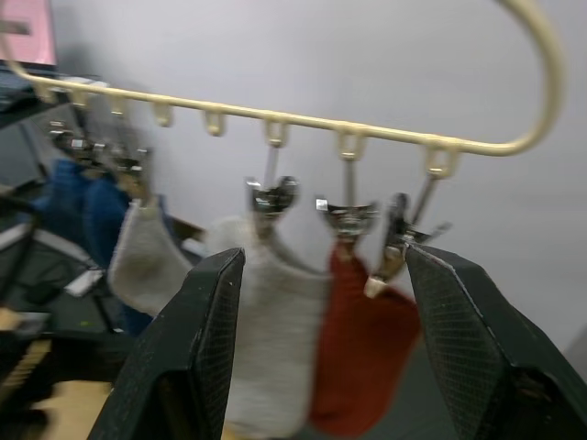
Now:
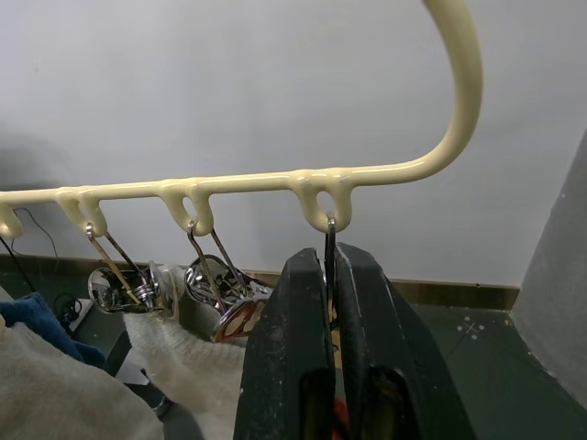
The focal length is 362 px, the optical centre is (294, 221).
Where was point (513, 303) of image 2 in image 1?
hidden
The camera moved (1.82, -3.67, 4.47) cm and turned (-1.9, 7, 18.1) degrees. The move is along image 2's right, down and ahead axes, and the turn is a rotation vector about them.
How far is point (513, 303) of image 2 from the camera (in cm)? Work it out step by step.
In image 1: hidden, so can't triangulate
Depth: about 95.7 cm
